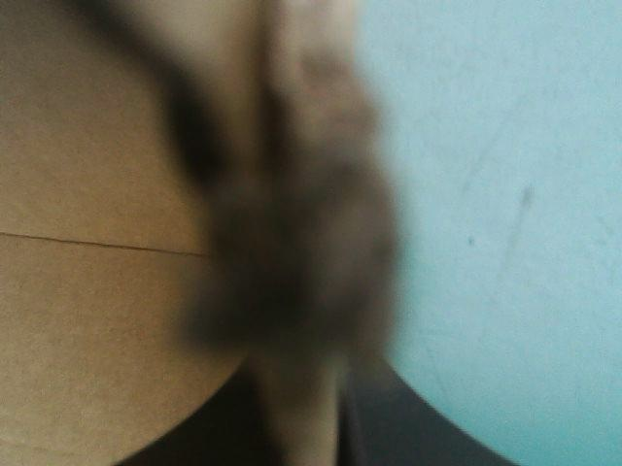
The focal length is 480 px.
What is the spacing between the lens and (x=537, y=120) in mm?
256

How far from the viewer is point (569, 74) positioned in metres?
0.26

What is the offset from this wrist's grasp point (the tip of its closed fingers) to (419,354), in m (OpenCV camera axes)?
(0.058, 0.046, 0.137)

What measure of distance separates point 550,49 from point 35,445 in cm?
35.8

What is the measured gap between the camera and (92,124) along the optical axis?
27.1cm

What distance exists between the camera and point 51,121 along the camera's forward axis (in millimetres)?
273

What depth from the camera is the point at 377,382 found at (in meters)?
0.08

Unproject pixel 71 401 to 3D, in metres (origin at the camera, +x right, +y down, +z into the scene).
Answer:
(-0.135, 0.108, 0.275)

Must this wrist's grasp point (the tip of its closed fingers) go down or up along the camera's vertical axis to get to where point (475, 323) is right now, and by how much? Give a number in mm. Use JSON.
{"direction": "down", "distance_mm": 28}

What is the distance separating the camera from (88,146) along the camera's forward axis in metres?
0.27

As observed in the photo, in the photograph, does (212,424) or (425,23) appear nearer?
(212,424)

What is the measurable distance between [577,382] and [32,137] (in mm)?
325

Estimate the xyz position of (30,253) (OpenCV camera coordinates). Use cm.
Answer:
(-15.8, 2.5, 27.4)

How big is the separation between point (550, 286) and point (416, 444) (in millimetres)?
221

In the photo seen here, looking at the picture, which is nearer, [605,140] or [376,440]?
[376,440]

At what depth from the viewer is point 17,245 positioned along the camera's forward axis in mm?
275

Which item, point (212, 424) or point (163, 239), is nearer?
point (212, 424)

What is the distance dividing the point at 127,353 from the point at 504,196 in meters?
0.22

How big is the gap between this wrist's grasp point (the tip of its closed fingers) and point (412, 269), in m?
0.15

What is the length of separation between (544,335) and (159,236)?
211 millimetres

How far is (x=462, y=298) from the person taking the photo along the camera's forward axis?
25.8 centimetres

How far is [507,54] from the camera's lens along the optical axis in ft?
0.85

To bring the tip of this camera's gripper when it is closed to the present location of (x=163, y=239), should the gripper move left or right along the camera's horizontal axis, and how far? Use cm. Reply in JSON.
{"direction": "left", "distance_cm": 8.0}

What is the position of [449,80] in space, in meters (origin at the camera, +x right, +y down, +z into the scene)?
(0.075, -0.070, 0.260)

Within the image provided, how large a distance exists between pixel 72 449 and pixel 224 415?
0.26 metres
